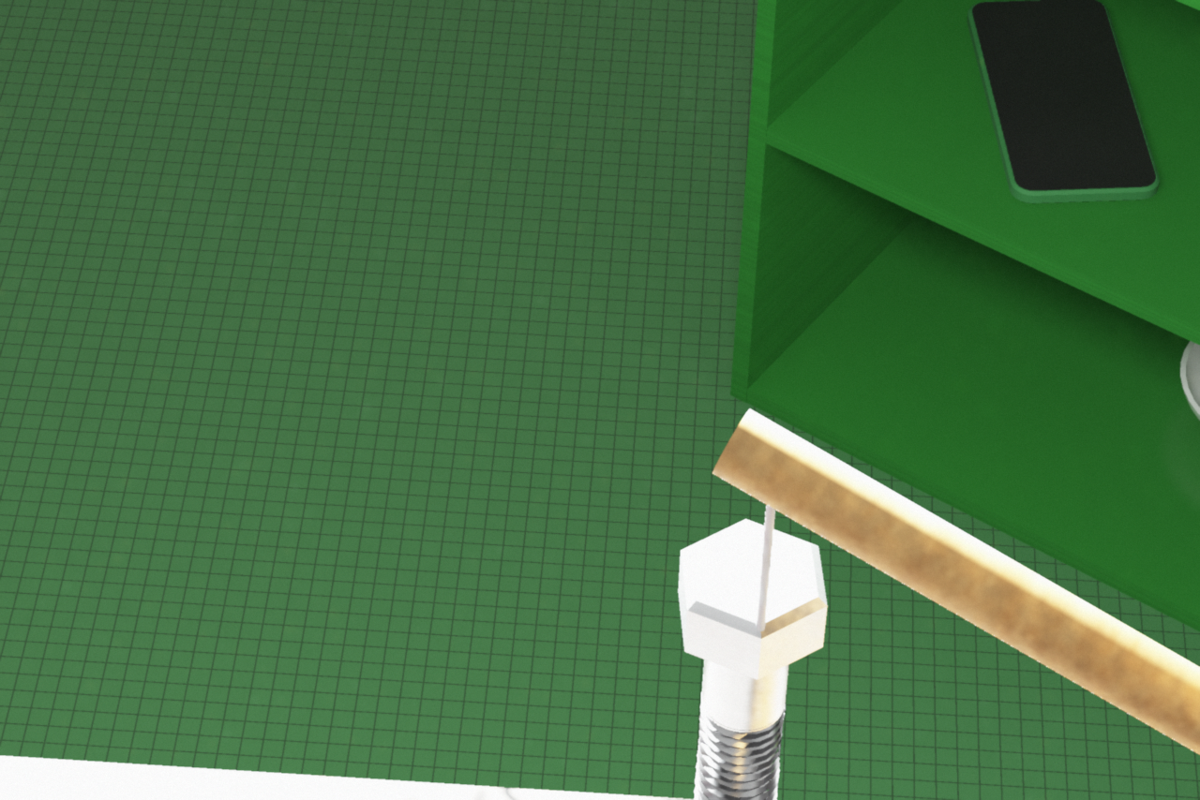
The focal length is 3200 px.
Find the distance between the bolt near x=746, y=651 and the camera. No need to be exact. Say it as you would aloud.
fifty-seven centimetres
Tell me the distance from the viewpoint to the point at x=717, y=489. No need to be exact. Say it as you would aloud.
one hundred seventy-two centimetres
The point at x=783, y=797 is how far from the camera? No need to be exact. Say it as you would aloud.
one hundred fifty-eight centimetres
